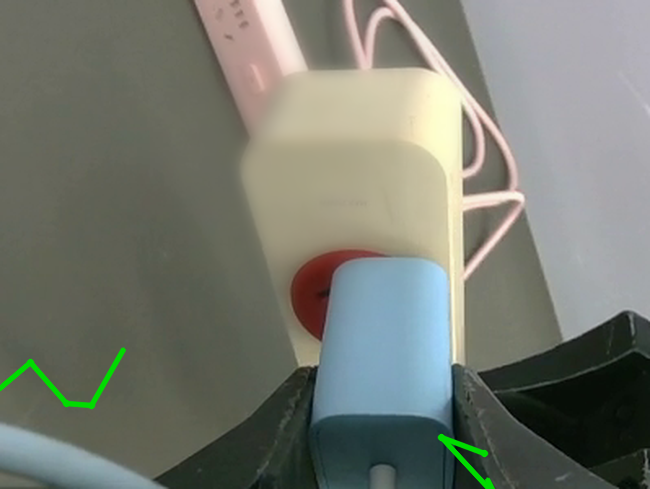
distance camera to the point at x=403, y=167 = 134 millimeters
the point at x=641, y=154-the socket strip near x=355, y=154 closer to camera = the socket strip near x=355, y=154
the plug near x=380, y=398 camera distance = 116 millimeters
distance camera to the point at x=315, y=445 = 120 millimeters
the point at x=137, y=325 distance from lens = 340 millimeters
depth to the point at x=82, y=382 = 318 millimeters
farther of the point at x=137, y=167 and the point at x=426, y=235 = the point at x=137, y=167
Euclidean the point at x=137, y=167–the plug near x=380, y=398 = 277 millimeters
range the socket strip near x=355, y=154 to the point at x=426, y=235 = 25 millimeters
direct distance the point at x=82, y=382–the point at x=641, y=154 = 488 millimeters
